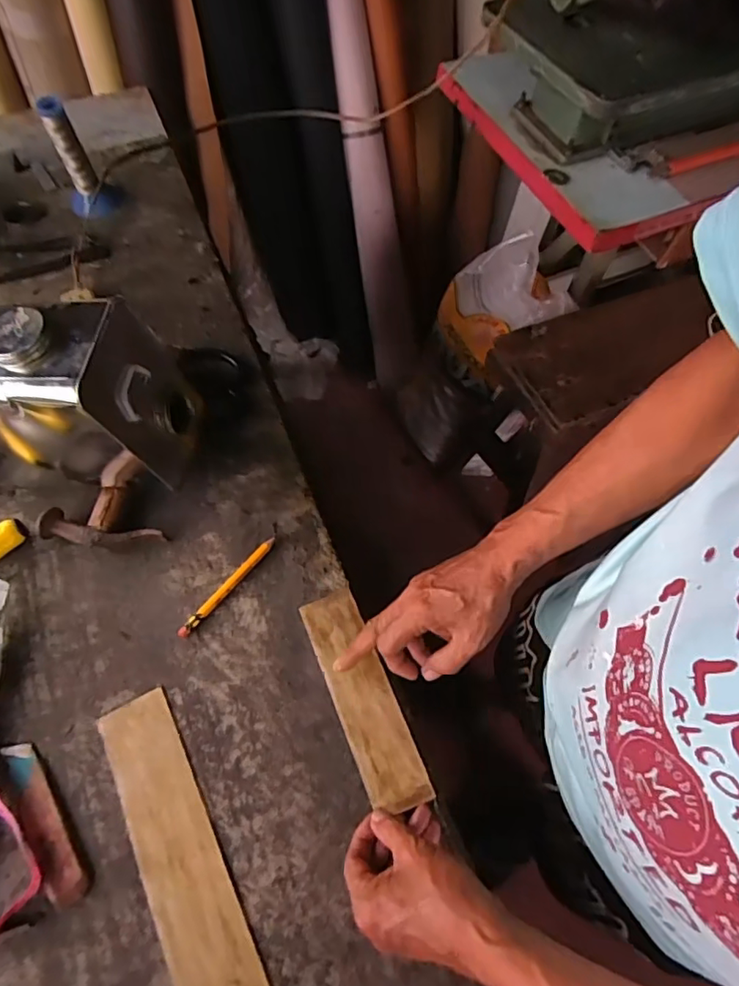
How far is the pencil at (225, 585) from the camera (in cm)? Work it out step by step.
Opposite edges: (276, 537), (180, 637)
Physical span parallel to the image plane ≈ 13.2 cm
Span in pixels = sqrt((276 - 180)^2 + (637 - 537)^2) = 139 px
Focal length ≈ 560 px
Depth = focal length * physical span / span in pixels = 560 * 13.2 / 139 = 53.2 cm
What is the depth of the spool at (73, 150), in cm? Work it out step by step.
Opposite edges: (35, 101), (113, 213)
Physical span parallel to the image plane ≈ 17.3 cm
Span in pixels = sqrt((113 - 35)^2 + (213 - 101)^2) = 136 px
Depth = focal length * physical span / span in pixels = 560 * 17.3 / 136 = 71.2 cm
